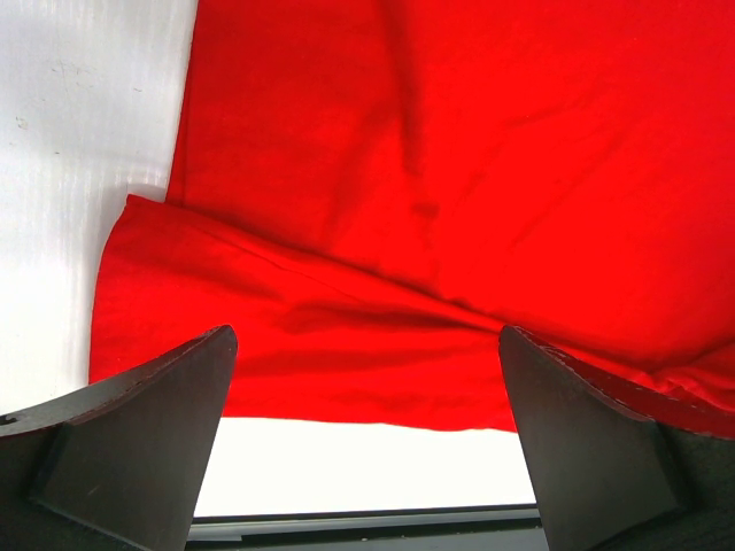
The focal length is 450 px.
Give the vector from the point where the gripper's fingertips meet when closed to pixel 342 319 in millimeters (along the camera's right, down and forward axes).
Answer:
(-13, 2, 88)

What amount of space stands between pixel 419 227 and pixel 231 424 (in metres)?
0.158

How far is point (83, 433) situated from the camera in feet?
0.236

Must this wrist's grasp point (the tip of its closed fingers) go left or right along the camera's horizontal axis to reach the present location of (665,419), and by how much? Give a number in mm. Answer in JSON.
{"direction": "right", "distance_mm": 49}

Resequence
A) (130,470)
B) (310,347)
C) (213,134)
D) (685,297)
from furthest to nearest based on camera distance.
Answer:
(685,297)
(310,347)
(213,134)
(130,470)

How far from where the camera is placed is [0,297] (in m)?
0.193

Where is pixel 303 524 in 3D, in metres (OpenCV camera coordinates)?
(-0.050, 0.180, 0.334)

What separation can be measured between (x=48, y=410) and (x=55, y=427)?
15 mm

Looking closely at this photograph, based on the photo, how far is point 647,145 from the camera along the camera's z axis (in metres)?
0.230

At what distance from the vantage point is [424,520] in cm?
37.7

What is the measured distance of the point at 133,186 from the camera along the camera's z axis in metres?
0.184

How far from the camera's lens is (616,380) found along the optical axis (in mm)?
96

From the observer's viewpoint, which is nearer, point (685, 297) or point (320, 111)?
point (320, 111)

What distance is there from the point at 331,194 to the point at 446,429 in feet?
0.627

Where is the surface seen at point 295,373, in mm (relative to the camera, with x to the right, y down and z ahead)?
(-41, 50, 247)

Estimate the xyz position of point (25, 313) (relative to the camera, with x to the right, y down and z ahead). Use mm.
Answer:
(-154, 14, 199)

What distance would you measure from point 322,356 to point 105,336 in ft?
0.347

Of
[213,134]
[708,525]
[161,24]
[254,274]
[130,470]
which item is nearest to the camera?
[708,525]

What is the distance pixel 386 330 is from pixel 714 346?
275 mm

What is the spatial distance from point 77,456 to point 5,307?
0.169 metres

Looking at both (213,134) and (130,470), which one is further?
(213,134)

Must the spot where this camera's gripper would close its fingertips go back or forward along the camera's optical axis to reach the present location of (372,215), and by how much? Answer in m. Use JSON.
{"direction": "forward", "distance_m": 0.065}

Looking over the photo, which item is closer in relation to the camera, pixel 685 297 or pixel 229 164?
pixel 229 164

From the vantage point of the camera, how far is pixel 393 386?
0.274 m

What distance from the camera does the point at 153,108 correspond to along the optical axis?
17.1 centimetres

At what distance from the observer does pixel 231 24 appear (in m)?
0.162

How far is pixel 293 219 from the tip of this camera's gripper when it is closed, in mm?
80
